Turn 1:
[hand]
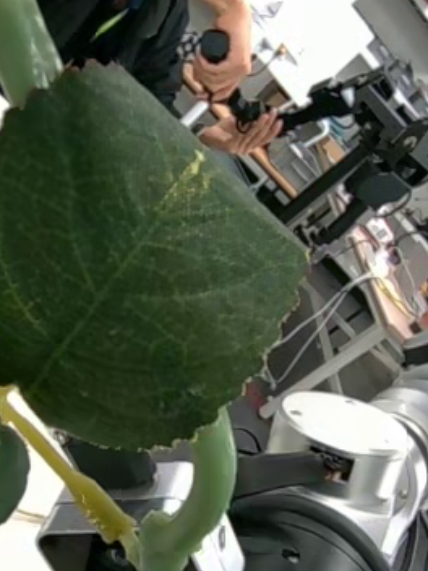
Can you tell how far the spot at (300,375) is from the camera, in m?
roughly 3.501 m
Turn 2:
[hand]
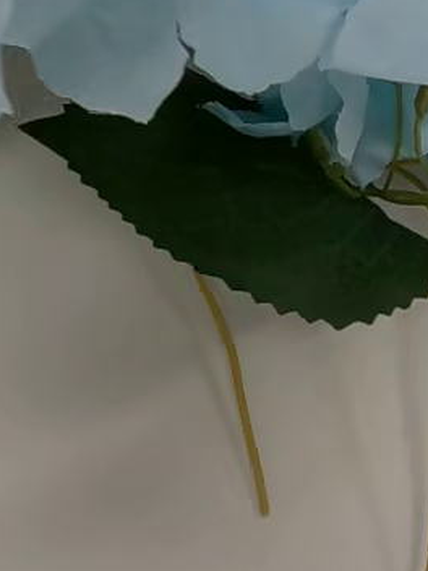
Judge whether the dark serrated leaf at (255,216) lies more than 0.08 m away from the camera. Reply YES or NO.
YES
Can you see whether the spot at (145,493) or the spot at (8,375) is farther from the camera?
the spot at (145,493)
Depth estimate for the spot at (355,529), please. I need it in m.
roughly 0.270 m
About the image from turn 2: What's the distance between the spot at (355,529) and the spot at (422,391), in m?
roughly 0.067 m
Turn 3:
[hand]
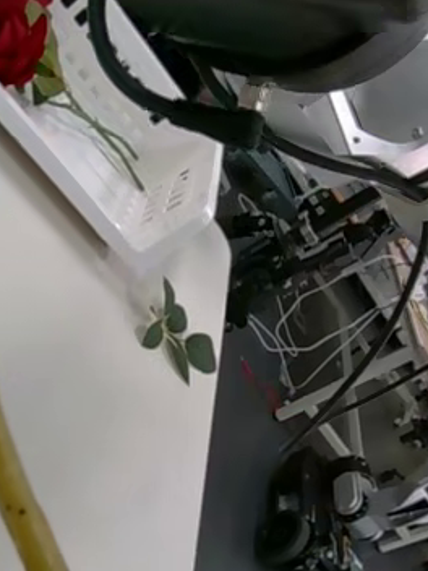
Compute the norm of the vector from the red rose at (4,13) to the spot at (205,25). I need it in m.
roughly 0.565 m
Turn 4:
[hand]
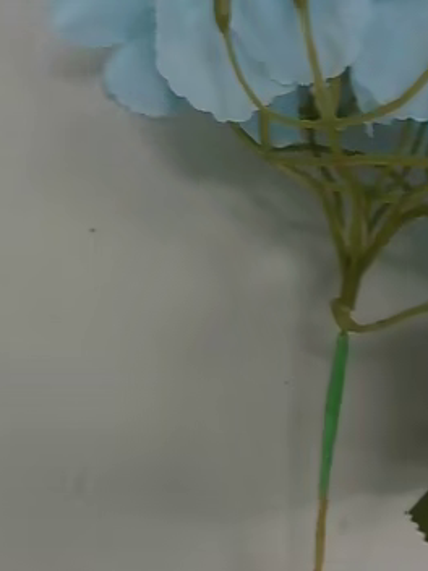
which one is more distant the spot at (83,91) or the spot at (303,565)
the spot at (303,565)
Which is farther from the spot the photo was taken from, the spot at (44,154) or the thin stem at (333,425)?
the thin stem at (333,425)
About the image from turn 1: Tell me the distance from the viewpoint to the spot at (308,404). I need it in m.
roughly 0.324 m
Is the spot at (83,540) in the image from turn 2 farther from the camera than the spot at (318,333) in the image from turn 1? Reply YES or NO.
NO
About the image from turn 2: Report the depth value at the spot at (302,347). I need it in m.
roughly 0.233 m
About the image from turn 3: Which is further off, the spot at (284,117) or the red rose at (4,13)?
the red rose at (4,13)
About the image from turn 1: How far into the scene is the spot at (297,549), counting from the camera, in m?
roughly 0.226 m
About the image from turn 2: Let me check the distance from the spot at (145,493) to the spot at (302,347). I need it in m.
roughly 0.078 m
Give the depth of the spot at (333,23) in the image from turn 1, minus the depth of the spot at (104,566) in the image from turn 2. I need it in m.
2.673 m
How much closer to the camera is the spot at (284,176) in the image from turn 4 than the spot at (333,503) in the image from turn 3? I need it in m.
2.258 m
